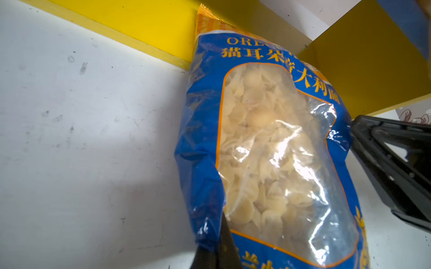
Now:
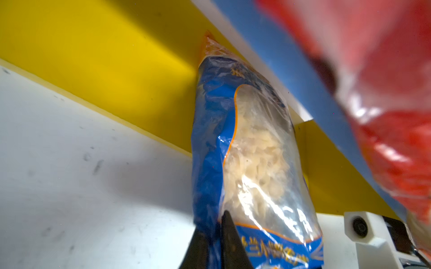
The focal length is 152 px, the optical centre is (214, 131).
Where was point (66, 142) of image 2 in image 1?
[48, 46]
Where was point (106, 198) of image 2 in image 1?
[96, 94]
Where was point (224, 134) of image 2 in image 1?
moved
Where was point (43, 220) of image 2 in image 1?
[40, 105]
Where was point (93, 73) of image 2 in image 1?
out of view
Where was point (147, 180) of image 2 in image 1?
[135, 83]
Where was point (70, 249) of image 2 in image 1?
[70, 130]
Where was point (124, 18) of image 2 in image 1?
out of view
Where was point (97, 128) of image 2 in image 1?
[75, 36]
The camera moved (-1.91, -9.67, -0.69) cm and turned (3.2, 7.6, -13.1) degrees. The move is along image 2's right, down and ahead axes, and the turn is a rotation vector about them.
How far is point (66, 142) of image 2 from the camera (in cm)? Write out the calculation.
Match in image 1: (48, 46)
Lens distortion: small, but non-square pixels can throw off triangulation
Estimated depth: about 11.5 cm
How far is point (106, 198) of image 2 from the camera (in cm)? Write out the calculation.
Match in image 1: (96, 94)
Lens distortion: small
Without the rotation = (96, 94) rotated by (-3.2, -7.6, 13.1) degrees = (75, 68)
Disparity in y = 68 - 198 = -130 px
Pixels from centre = 68 - 131 = -63 px
Depth = (focal length * move down - pixels from centre * move ahead) / disparity = (152 * (-9.67) - (-63) * (-0.69)) / (-130) = (-1469.84 - 43.47) / (-130) = -1513.31 / (-130) = 11.6 cm
